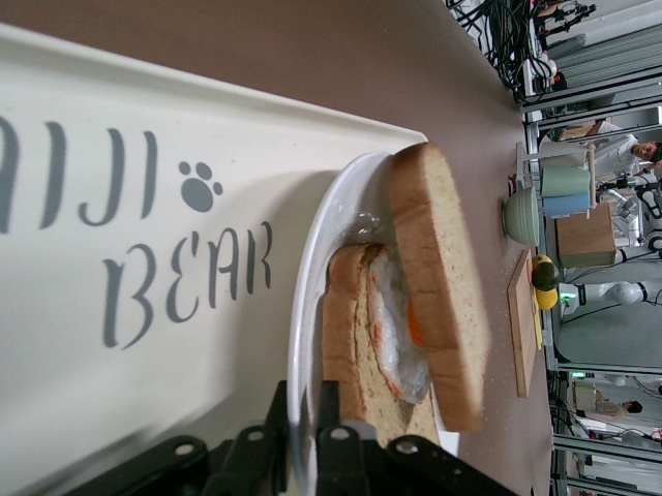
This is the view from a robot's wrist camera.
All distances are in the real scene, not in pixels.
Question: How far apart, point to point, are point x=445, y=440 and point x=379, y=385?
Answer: About 12.4 cm.

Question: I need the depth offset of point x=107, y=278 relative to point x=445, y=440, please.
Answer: About -15.2 cm.

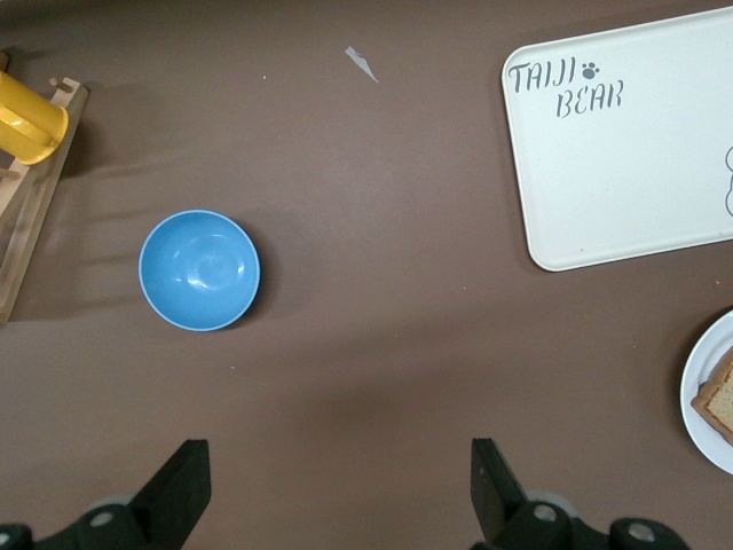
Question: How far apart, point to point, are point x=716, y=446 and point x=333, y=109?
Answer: About 61.3 cm.

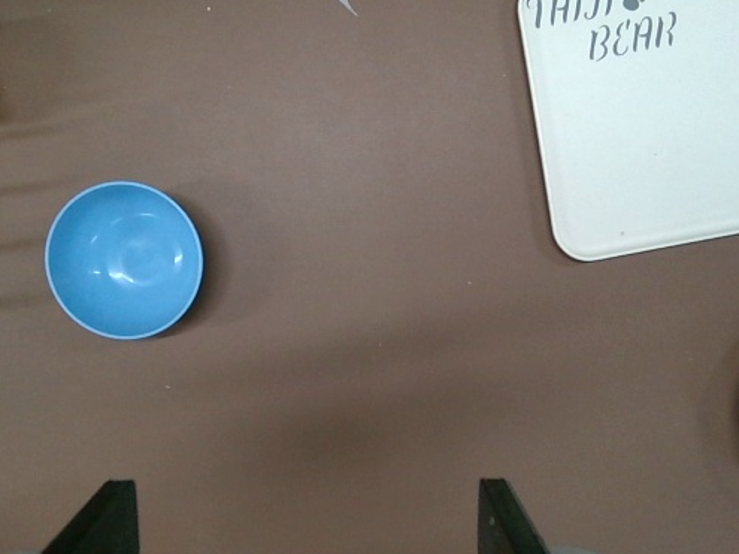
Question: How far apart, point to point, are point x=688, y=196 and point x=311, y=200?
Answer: About 34.7 cm.

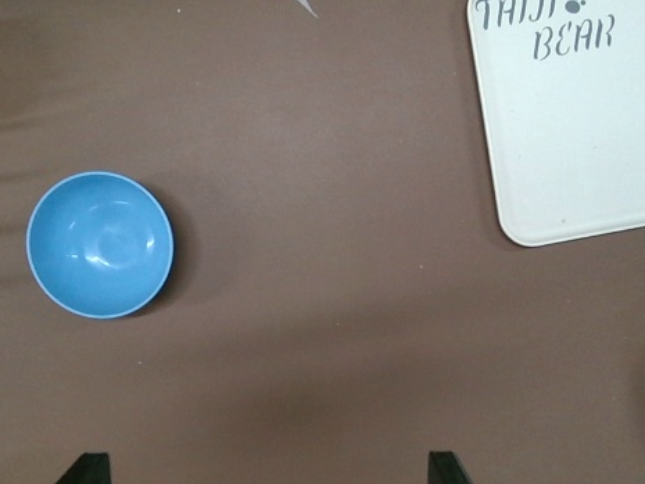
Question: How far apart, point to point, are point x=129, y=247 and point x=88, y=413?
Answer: About 17.9 cm.

